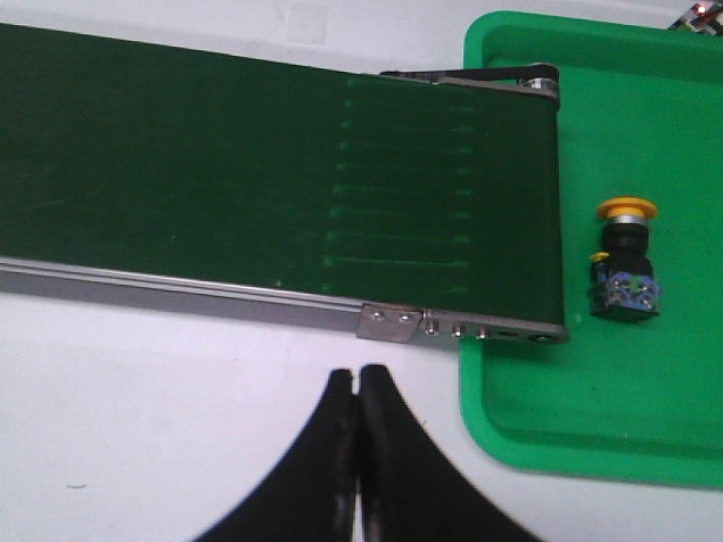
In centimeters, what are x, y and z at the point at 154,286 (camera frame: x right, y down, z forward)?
(-11.3, 0.8, 30.6)

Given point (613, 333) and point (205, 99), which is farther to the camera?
point (613, 333)

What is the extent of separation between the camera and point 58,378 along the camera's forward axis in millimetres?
342

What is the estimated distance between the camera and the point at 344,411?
9.3 centimetres

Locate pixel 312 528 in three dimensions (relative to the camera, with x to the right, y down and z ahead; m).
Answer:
(-0.005, 0.029, 0.063)

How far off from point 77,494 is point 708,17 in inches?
23.10

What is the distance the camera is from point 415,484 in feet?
0.231

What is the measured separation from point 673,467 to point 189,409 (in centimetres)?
28.4

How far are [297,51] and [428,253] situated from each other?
22.7cm

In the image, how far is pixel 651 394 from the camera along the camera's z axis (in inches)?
14.40

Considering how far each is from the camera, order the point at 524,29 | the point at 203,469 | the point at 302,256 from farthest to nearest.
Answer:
the point at 524,29, the point at 203,469, the point at 302,256

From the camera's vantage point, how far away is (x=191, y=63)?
346 mm

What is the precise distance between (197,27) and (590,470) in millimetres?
419

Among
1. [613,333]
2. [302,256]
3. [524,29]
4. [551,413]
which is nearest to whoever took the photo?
[302,256]

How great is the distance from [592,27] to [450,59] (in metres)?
0.111

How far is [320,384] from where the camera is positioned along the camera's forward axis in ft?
1.160

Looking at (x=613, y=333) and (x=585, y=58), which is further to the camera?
(x=585, y=58)

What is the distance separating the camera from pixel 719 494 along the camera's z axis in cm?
34.6

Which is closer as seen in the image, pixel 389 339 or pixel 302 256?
pixel 302 256

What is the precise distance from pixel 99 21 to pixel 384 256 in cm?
31.2

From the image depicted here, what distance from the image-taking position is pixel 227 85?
1.126 ft

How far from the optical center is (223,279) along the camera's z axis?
11.88 inches

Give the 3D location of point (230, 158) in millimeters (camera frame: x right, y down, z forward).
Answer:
(-77, -66, 327)
